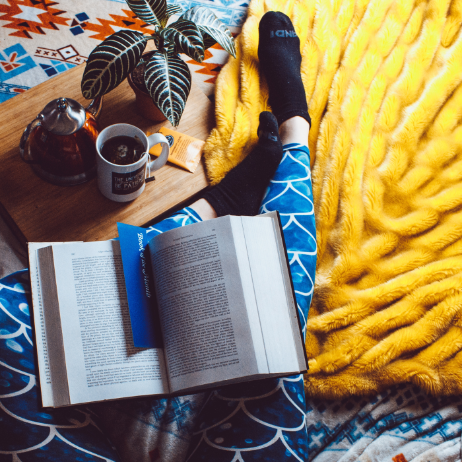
What is the true length of the orange paper packet, not its size in pixels in cm? Answer: ~10 centimeters
What is the true length of the book page at (202, 305), not its size in pixels in cm? Answer: ~22 centimeters
What is the true length of the open book, not its size in pixels in cm? Answer: ~36 centimeters
